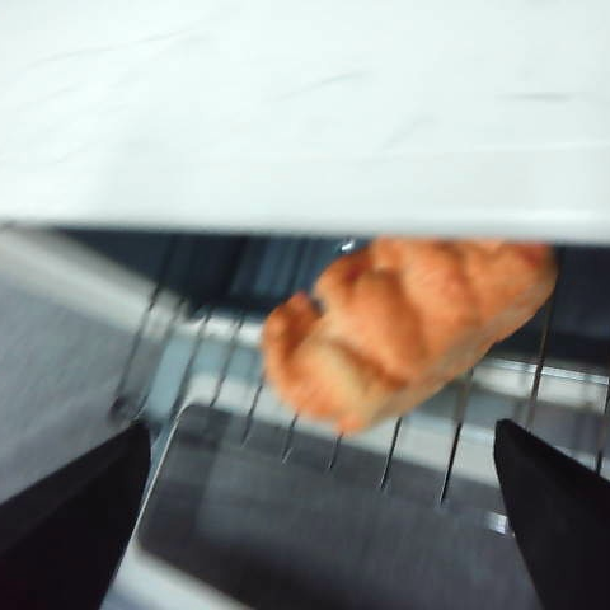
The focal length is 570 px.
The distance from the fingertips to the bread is 67 mm.
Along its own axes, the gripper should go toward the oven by 3 mm left and 66 mm up.
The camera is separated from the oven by 112 mm.
